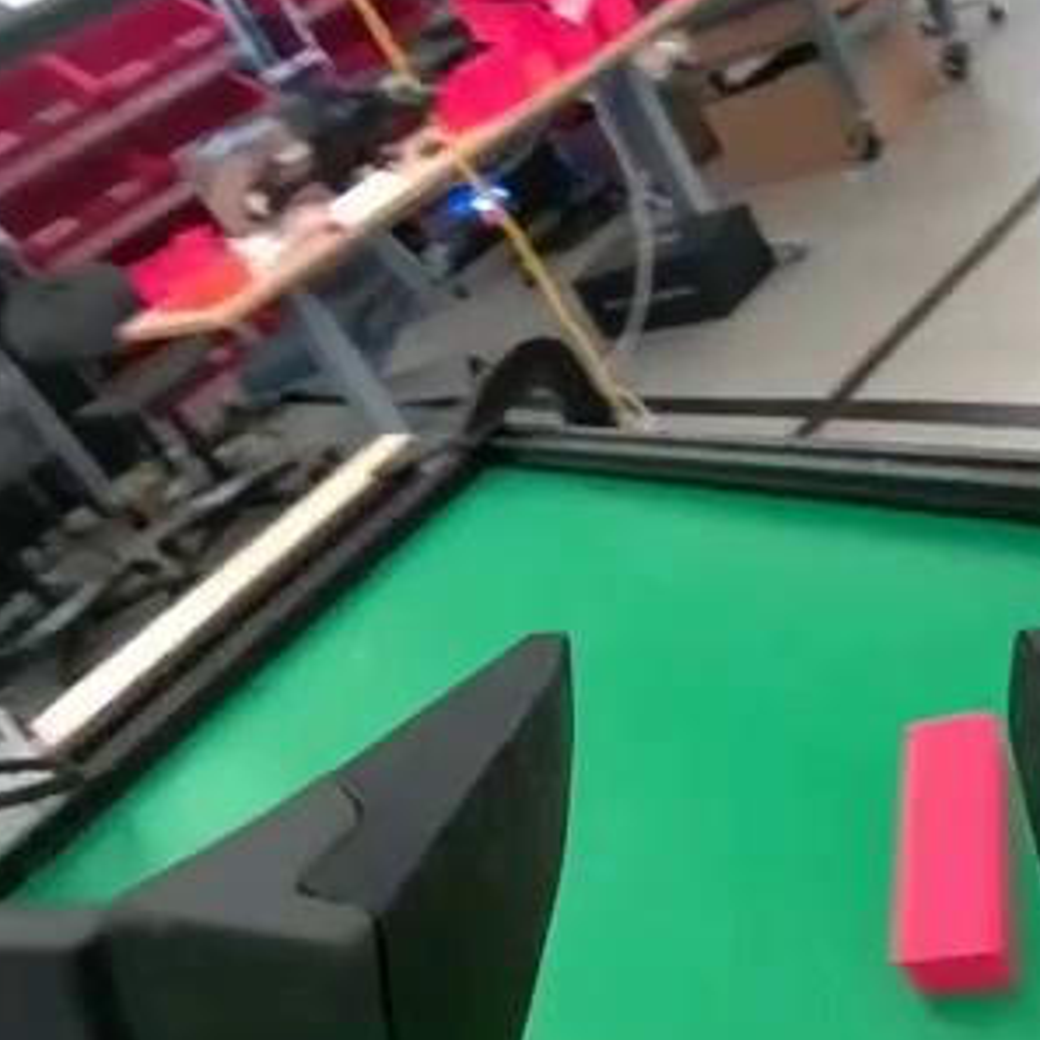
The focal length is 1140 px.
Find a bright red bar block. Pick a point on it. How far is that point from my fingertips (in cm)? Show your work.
Where the fingertips would meet: pixel (784, 678), depth ≈ 10.9 cm
Bright red bar block: pixel (947, 901), depth ≈ 27.3 cm
Ahead = object depth - fingertip depth = 27.3 - 10.9 = 16.4 cm
Right of the fingertips ≈ 5.5 cm
Down from the fingertips ≈ 8.2 cm
Straight-line distance = √(ahead² + right² + down²) = √(16.4² + 5.5² + 8.2²) = 19.1 cm
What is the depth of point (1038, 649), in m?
0.100
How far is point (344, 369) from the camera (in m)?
2.556
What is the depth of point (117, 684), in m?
0.610
